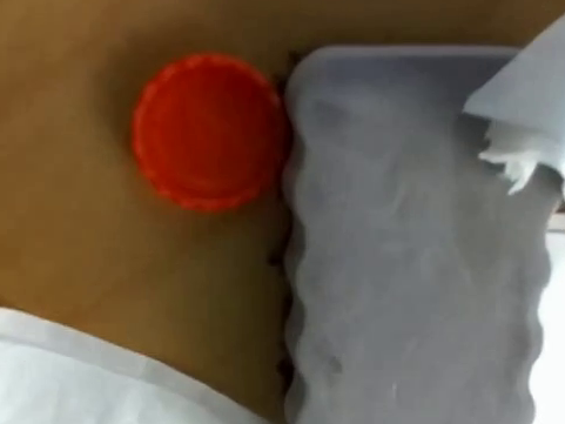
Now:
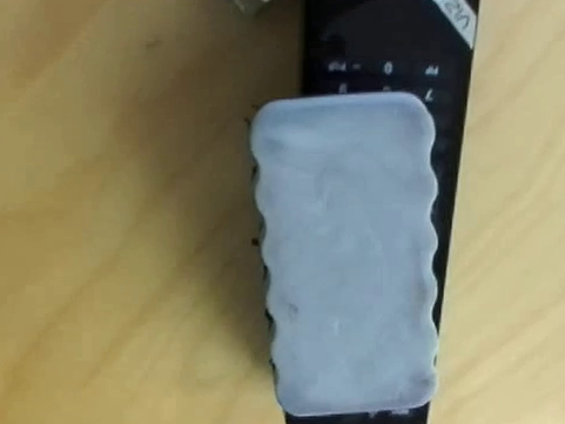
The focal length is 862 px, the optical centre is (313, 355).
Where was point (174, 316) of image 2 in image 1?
out of view
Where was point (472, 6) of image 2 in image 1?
out of view
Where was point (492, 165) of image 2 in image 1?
out of view
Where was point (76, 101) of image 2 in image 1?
out of view
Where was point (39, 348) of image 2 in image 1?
out of view
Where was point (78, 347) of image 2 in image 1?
out of view
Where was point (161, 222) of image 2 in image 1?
out of view
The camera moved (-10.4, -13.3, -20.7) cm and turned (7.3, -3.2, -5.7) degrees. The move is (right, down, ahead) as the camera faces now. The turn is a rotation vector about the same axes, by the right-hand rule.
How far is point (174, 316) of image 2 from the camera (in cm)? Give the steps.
Match in image 1: out of view, so can't triangulate
Estimated depth ~ 32.7 cm
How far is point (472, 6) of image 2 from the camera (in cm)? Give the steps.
Match in image 1: out of view, so can't triangulate
Estimated depth ~ 26.0 cm
